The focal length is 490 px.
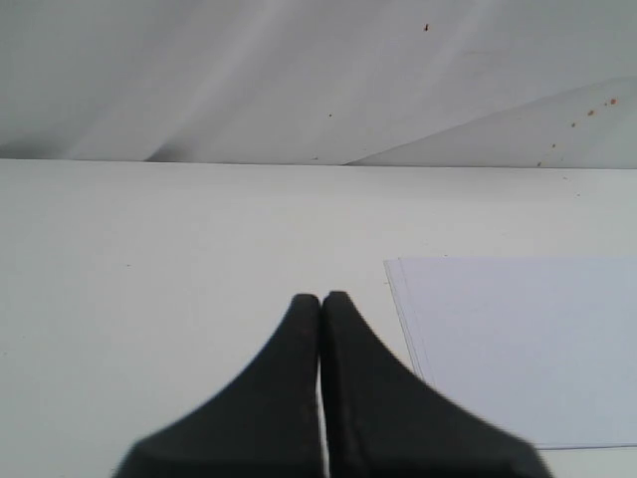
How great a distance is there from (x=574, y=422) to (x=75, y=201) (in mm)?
572

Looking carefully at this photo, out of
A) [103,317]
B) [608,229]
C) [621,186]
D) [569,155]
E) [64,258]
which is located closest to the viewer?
[103,317]

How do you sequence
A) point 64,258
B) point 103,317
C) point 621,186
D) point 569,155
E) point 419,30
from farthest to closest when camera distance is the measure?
point 569,155 > point 621,186 > point 419,30 > point 64,258 > point 103,317

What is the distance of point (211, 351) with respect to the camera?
15.47 inches

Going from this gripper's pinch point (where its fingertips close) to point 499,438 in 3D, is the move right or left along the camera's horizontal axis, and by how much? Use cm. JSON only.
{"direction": "right", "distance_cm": 2.0}

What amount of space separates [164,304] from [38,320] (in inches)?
4.07

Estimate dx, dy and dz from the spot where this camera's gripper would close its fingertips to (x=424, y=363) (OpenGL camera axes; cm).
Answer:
(8.2, -8.2, -26.3)

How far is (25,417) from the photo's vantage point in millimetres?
338

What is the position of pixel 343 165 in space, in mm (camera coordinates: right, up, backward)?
(41, 78, -739)

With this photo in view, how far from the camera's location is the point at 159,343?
40.1cm

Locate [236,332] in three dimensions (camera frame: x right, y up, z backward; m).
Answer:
(-0.067, -0.097, -0.412)

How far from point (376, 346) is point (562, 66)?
672 mm

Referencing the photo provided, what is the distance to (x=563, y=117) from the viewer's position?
69.0 centimetres

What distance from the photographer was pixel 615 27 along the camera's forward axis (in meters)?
0.61

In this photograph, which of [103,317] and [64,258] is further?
[64,258]

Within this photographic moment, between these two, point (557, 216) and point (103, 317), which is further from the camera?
point (557, 216)

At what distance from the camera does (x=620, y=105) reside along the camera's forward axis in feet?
2.22

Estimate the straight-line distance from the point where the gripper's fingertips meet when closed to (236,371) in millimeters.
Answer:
277

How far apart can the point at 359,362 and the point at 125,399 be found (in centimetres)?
32.2

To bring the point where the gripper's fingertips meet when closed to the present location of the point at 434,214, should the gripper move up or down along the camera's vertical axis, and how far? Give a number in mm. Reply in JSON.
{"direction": "up", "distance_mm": 35}

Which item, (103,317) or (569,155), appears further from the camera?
(569,155)

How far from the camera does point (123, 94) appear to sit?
0.68m

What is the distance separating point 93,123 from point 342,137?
1.189 ft

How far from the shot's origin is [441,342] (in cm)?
40.3

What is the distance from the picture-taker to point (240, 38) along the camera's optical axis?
24.90 inches

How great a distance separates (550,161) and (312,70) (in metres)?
0.38

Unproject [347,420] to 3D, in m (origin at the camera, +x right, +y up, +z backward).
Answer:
(0.004, -0.027, -0.066)
